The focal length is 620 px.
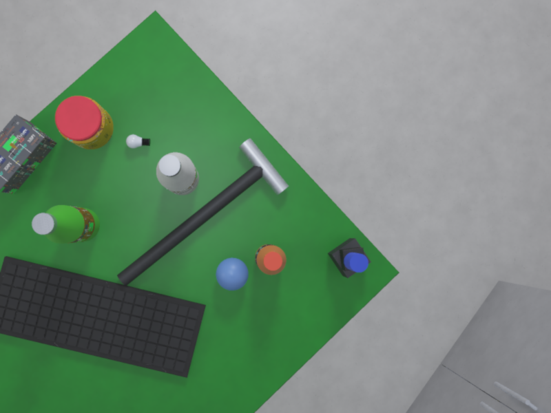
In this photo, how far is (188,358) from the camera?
1.081m

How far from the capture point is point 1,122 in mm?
1868

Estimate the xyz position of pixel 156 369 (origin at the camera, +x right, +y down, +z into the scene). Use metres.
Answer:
(-0.209, 0.285, 1.076)

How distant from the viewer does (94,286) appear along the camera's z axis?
1071mm

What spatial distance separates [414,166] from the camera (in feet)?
6.416

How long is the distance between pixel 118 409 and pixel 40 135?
492 mm

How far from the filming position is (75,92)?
1098 millimetres

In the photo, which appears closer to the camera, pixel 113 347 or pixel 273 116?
pixel 113 347

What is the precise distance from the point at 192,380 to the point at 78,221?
35.6 cm

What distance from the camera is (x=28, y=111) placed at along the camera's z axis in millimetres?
1875

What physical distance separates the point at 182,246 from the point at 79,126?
27.1cm

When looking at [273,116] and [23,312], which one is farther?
[273,116]

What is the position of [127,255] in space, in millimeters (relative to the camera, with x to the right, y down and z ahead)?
(-262, 86, 1094)

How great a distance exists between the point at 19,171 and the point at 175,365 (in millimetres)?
425

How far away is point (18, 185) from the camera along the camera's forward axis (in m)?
1.073

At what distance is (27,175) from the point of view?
107.5 cm

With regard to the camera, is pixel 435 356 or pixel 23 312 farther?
pixel 435 356

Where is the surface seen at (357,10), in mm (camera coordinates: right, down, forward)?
(260, -624, 1961)

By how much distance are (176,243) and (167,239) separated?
1.8cm

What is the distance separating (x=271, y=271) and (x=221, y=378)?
0.233m

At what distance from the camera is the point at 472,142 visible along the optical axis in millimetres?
1972
